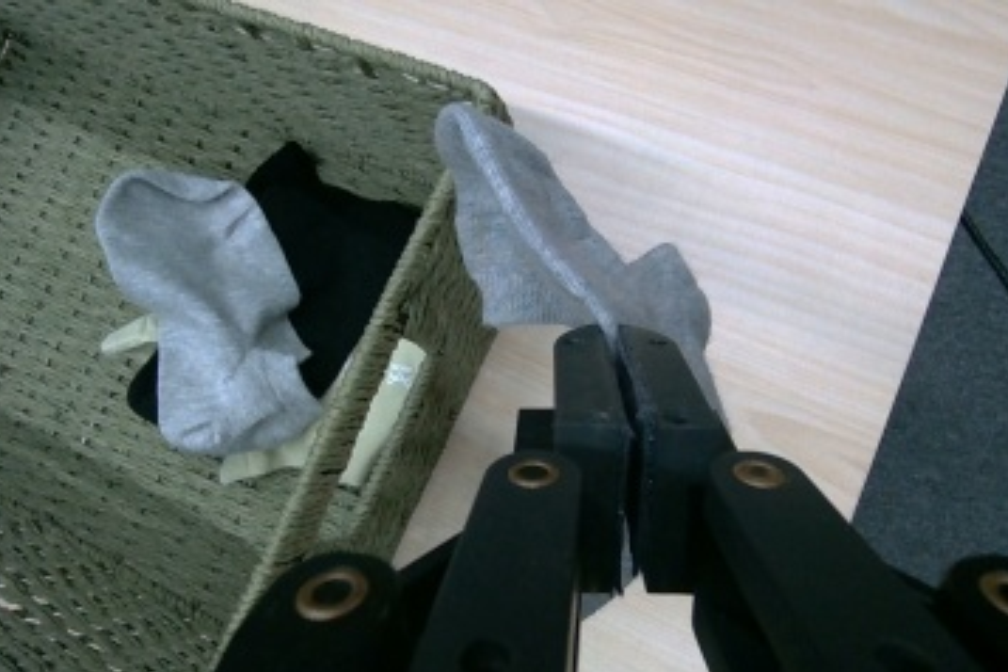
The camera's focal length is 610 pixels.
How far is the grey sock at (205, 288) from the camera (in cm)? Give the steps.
Physical size ≈ 13.3 cm
Endpoints: (169, 172), (256, 447)
Apparent size = √((256 - 169)² + (447 - 172)²) = 288 px
Depth = focal length · physical size / apparent size = 610 · 13.3 / 288 = 28.2 cm
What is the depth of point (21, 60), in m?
0.384
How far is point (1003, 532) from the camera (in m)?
0.844
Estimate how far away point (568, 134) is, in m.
0.329
